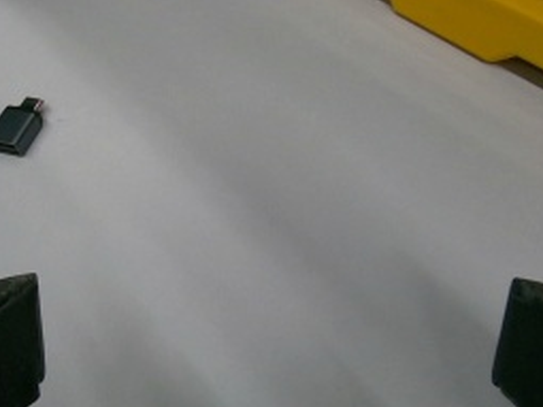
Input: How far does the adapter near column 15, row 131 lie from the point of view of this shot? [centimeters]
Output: 17
